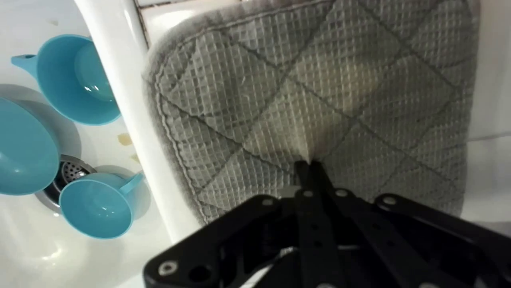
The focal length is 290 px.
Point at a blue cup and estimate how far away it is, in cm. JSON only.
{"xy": [96, 201], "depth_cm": 43.2}
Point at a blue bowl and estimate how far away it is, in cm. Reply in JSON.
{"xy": [29, 148], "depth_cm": 38.7}
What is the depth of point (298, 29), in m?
0.140
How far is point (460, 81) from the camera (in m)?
0.165
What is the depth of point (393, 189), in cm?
18.8
